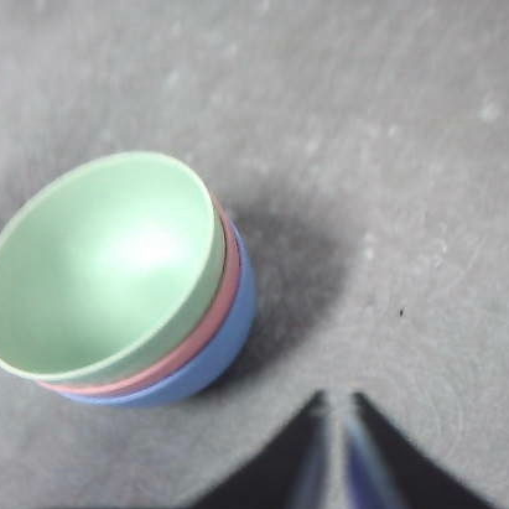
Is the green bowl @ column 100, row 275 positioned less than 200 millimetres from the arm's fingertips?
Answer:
No.
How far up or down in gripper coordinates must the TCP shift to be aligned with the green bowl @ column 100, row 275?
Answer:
Down: 60 millimetres.
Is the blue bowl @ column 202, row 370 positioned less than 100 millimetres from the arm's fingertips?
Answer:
No.
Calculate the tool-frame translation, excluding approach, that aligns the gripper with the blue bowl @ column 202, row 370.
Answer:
Left: 80 millimetres, down: 90 millimetres.
